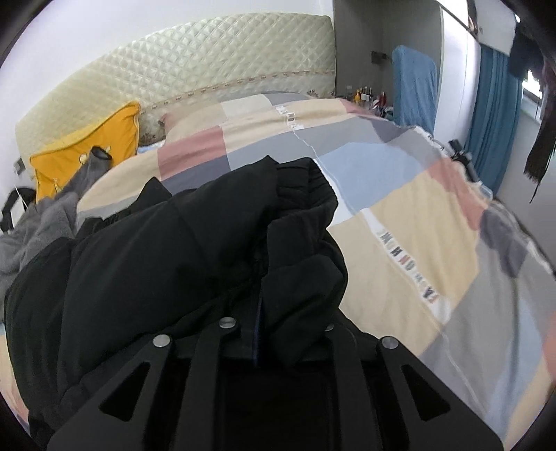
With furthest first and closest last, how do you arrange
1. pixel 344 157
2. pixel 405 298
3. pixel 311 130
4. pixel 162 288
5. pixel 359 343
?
pixel 311 130 > pixel 344 157 > pixel 405 298 > pixel 162 288 > pixel 359 343

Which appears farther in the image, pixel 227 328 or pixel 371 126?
pixel 371 126

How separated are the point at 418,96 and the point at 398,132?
0.366m

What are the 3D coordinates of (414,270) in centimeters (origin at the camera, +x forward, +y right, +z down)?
(25.1, 19.6, 5.8)

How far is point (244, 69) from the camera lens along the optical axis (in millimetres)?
728

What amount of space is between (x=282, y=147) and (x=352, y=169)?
0.172 meters

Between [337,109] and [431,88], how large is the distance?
582 mm

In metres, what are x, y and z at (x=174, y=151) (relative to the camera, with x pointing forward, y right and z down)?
(0.479, -0.258, -0.197)

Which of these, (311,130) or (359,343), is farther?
(311,130)

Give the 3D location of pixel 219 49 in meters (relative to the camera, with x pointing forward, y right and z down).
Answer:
(0.632, -0.232, -0.748)

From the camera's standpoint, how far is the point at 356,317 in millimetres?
222

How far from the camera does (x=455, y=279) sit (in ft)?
0.709

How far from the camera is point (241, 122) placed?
56.0cm

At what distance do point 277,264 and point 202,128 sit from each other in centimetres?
61.8

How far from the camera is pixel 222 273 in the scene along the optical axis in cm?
11.4

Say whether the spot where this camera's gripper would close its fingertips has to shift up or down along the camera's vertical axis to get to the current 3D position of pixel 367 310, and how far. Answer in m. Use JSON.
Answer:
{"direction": "down", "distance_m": 0.062}

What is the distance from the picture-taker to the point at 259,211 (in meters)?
0.118

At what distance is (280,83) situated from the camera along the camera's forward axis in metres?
0.821

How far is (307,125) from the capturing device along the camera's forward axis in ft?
1.818

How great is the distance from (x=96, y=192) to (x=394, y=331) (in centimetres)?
67.6

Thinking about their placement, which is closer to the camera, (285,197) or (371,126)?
(285,197)

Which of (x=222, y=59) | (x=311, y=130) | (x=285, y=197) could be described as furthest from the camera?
(x=222, y=59)

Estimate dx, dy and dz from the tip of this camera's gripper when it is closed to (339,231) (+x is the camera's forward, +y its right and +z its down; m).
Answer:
(0.189, 0.098, -0.031)

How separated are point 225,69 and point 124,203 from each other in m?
0.694

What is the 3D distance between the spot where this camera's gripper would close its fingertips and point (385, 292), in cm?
18.2

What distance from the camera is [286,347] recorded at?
0.076 m

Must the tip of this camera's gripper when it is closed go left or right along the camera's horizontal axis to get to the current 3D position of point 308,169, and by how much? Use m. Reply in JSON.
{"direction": "right", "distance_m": 0.022}
